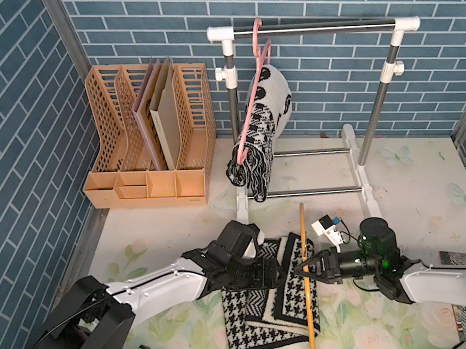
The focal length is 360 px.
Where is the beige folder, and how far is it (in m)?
(165, 120), 0.898 m
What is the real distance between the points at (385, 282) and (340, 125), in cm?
64.6
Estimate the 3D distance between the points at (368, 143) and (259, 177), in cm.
34.6
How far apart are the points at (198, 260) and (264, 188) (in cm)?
30.7
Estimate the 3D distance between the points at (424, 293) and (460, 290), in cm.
9.8
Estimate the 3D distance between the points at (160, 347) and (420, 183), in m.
0.861
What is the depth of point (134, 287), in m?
0.502
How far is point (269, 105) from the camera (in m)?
0.860
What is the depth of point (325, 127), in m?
1.241
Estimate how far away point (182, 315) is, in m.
0.857
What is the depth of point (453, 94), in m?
1.138
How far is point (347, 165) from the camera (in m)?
1.161
